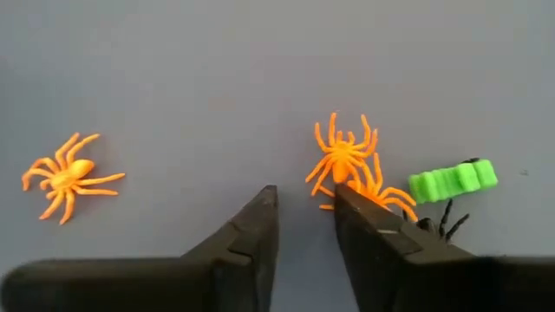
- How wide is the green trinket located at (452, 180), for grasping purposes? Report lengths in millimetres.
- 11 mm.
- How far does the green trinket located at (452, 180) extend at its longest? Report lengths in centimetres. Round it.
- 3 cm.
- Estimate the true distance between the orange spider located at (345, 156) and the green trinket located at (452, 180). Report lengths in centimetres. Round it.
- 4 cm.
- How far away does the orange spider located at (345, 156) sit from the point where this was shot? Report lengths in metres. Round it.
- 0.10 m.
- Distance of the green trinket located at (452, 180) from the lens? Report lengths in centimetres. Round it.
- 10 cm.
